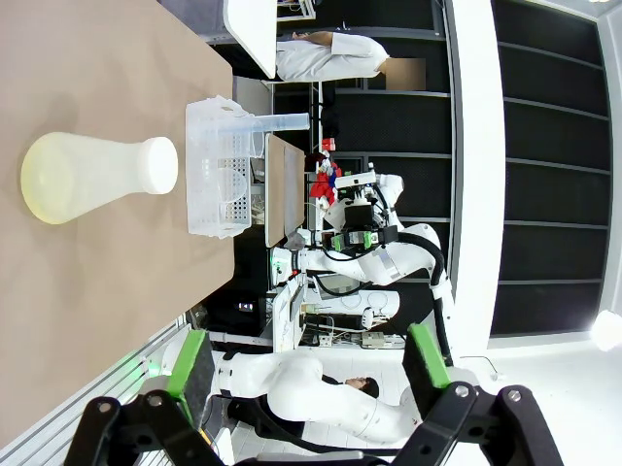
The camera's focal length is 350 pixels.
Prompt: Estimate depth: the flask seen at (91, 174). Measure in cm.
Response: 27.8 cm

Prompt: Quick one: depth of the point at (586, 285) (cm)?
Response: 425.7 cm

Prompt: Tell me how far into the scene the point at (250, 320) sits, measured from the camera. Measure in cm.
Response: 284.1 cm

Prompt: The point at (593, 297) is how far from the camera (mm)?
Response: 4267 mm

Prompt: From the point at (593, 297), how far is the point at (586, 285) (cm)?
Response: 29.4 cm

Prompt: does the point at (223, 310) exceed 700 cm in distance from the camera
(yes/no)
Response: no

